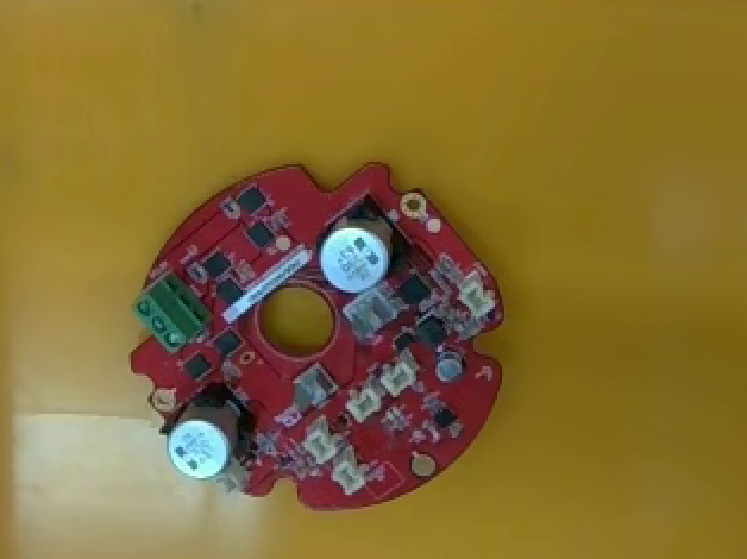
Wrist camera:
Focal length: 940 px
A gripper closing on the round red circuit board needs an opening of about 82mm.
Along the camera's viewing axis, the round red circuit board is 241mm out.
